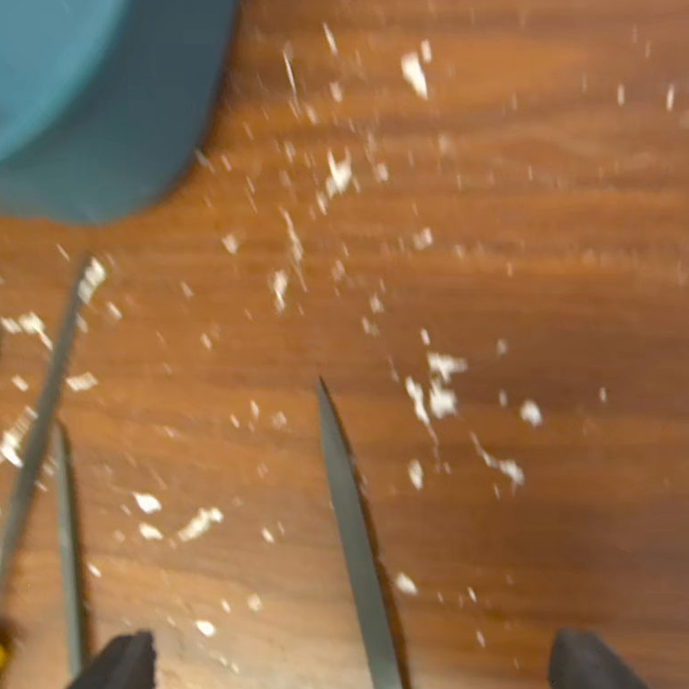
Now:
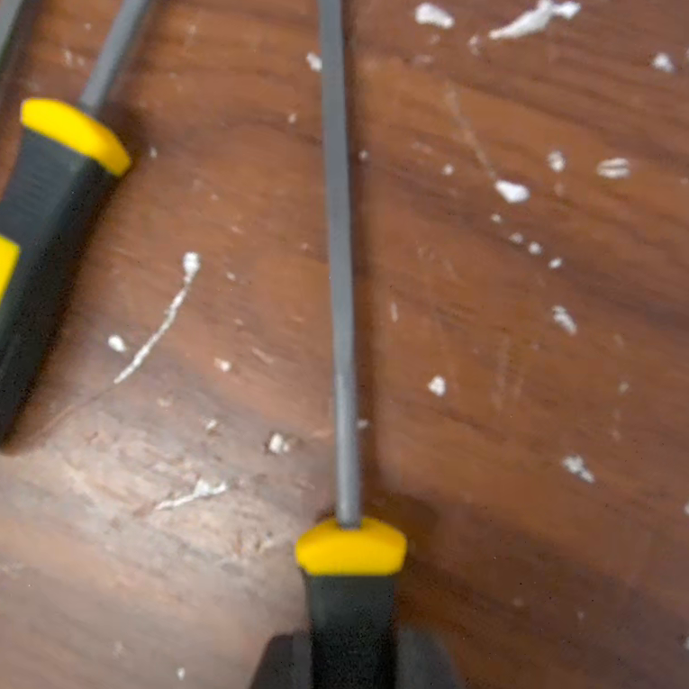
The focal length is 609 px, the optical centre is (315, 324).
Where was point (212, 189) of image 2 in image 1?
[51, 659]
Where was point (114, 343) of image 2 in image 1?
out of view
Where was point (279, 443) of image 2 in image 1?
out of view
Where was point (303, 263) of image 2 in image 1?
out of view
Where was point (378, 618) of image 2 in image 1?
out of view
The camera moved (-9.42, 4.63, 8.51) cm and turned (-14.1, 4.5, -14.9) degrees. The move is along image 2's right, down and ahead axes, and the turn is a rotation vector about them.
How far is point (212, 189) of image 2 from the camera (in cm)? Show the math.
Same point in image 1: (51, 659)
Lens distortion: small, but non-square pixels can throw off triangulation
Depth by eye ≈ 11.0 cm
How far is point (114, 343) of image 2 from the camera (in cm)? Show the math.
Same point in image 1: out of view, so can't triangulate
Depth by eye ≈ 11.2 cm
